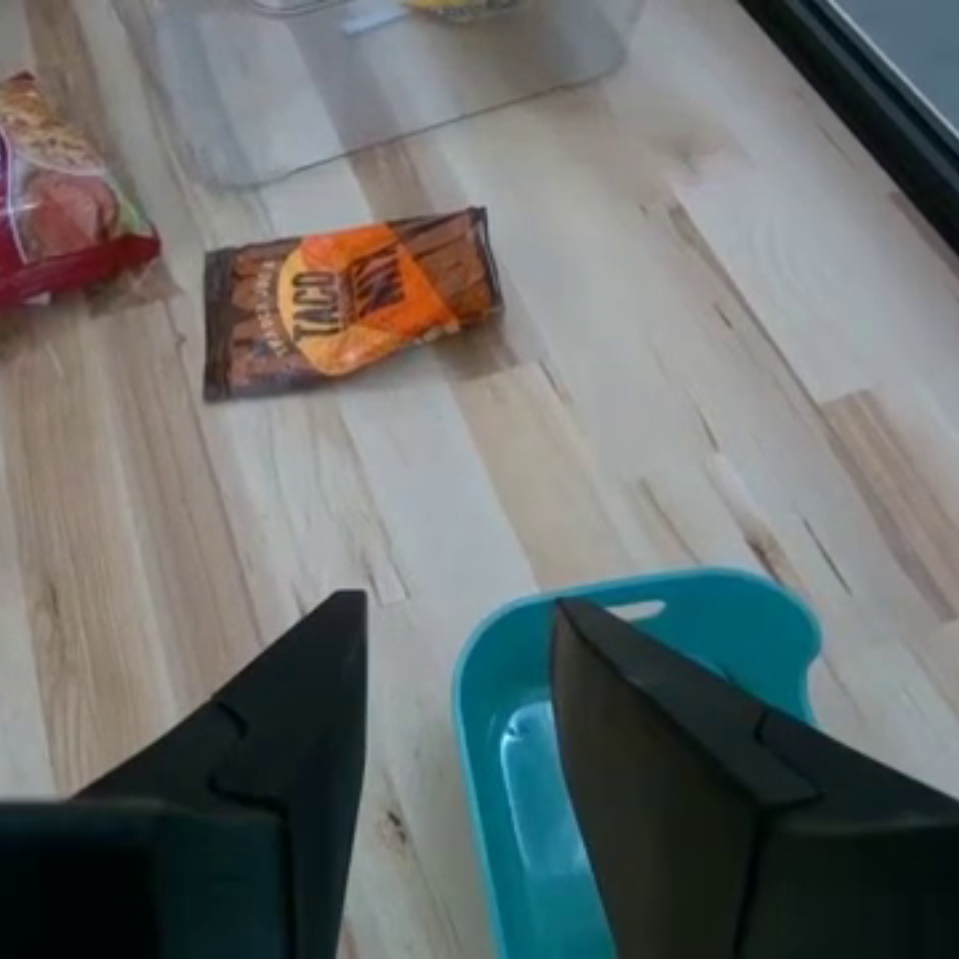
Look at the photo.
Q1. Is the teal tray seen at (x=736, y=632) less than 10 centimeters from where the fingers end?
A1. no

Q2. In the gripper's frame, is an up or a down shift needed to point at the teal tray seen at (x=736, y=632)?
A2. down

